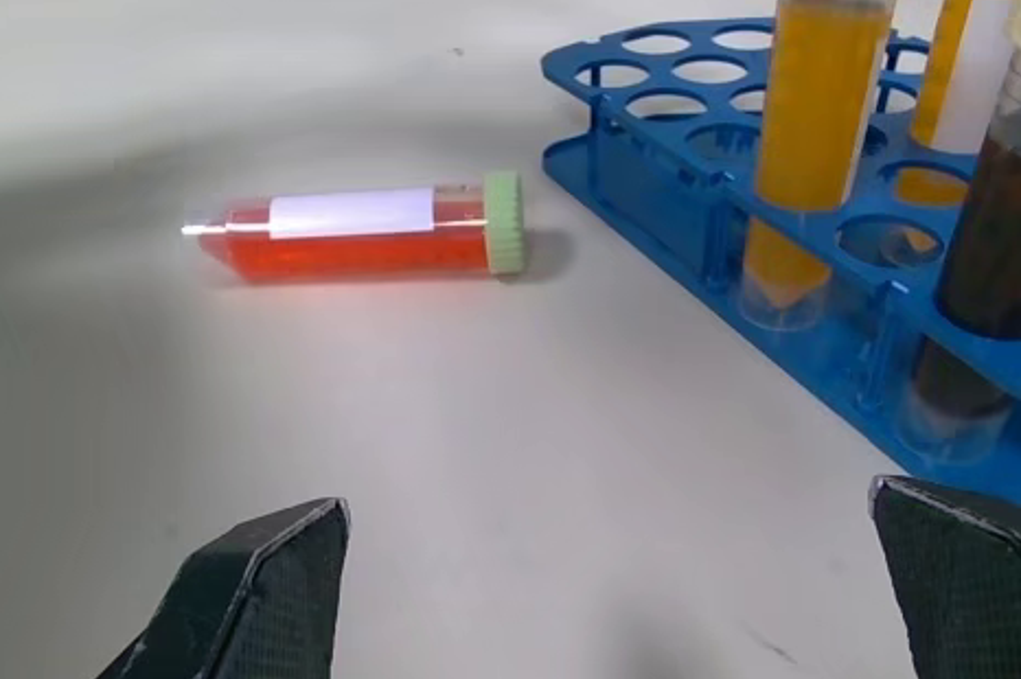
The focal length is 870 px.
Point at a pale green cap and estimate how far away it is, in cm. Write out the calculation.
Location: (502, 182)
Opposite edges: (505, 171), (505, 274)
Span in the image = 274 - 171 = 103 px
Real span ≈ 3.6 cm
Depth = focal length · real span / span in the image = 870 · 3.6 / 103 = 30.4 cm
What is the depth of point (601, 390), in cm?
25.4
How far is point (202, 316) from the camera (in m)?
0.286
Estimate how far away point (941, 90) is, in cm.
26.6
